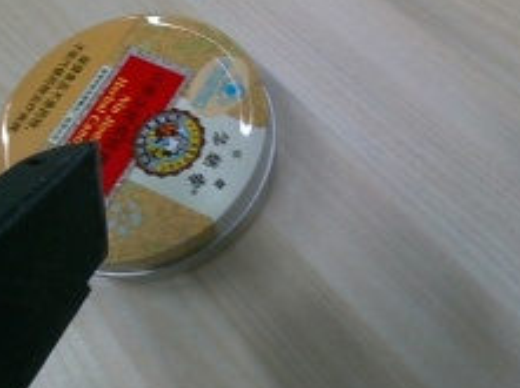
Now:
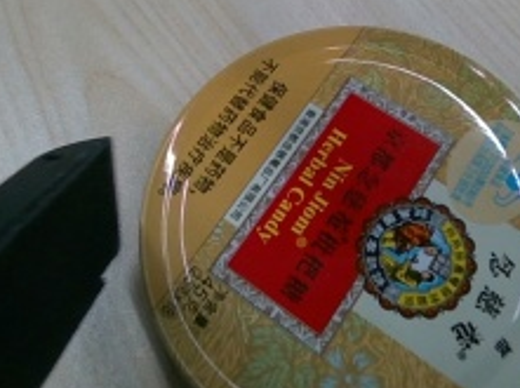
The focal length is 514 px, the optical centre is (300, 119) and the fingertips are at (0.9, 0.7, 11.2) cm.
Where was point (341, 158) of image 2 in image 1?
[124, 94]
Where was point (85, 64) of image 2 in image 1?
out of view
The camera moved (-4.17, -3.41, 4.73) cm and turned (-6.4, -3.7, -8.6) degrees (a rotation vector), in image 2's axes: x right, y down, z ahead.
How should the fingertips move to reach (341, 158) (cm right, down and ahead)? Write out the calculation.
Match in image 1: (124, 94)
Lens distortion: small
Without the rotation = (124, 94) rotated by (6.4, 3.7, 8.6) degrees = (168, 14)
Shift in x = 168 - 341 = -173 px
Pixels from centre = 168 - 300 = -132 px
Depth = (focal length * move right - pixels from centre * move ahead) / shift = (514 * (-4.17) - (-132) * 4.73) / (-173) = (-2143.38 - (-624.36)) / (-173) = -1519.02 / (-173) = 8.8 cm
Right of the camera = (x - centre x) * depth / focal length = (341 - 300) * 8.8 / 514 = 0.7 cm
Down from the camera = (y - centre y) * depth / focal length = (158 - 119) * 8.8 / 514 = 0.7 cm
From the fingertips = (right, down, depth) - fingertips = (0.7, 0.7, 8.8) - (0.9, 0.7, 11.2) = (-0.2, 0.0, -2.4) cm
Between the fingers? yes
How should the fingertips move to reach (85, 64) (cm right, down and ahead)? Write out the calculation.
Match in image 1: out of view, so can't triangulate
Depth by eye ~ 12.2 cm
Right of the camera = (x - centre x) * depth / focal length = (85 - 300) * 12.2 / 514 = -5.1 cm
Down from the camera = (y - centre y) * depth / focal length = (64 - 119) * 12.2 / 514 = -1.3 cm
From the fingertips = (right, down, depth) - fingertips = (-5.1, -1.3, 12.2) - (0.9, 0.7, 11.2) = (-6.0, -2.0, 1.0) cm
Between the fingers? no
